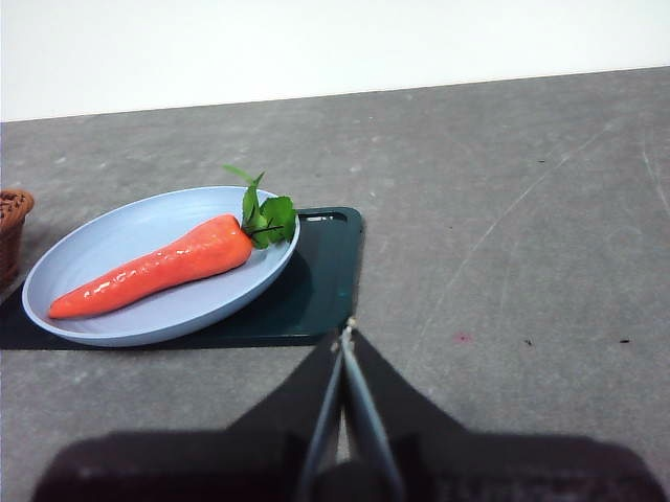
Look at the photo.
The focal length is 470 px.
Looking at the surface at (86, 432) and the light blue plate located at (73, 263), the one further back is the light blue plate located at (73, 263).
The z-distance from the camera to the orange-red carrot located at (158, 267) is 12.9 inches.
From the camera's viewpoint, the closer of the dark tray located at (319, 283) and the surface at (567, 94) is the dark tray located at (319, 283).
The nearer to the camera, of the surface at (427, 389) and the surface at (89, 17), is the surface at (427, 389).
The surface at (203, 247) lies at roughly 13.2 inches from the camera.
